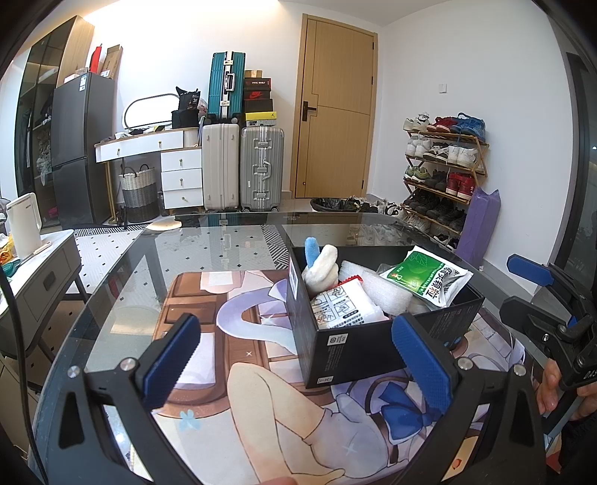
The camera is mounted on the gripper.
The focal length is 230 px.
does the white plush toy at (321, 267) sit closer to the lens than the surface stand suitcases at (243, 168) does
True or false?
True
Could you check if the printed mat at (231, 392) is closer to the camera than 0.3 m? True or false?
True
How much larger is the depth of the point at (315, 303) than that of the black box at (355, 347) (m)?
The point at (315, 303) is 0.04 m farther back.
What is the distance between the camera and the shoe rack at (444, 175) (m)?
The shoe rack at (444, 175) sits about 1.38 m away.
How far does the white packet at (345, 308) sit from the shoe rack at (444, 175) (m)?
Approximately 1.71 m.
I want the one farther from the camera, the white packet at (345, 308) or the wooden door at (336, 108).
The more distant is the wooden door.
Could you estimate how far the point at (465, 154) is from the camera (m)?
Estimated at 1.07 m.
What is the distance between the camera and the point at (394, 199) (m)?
Approximately 2.19 m.
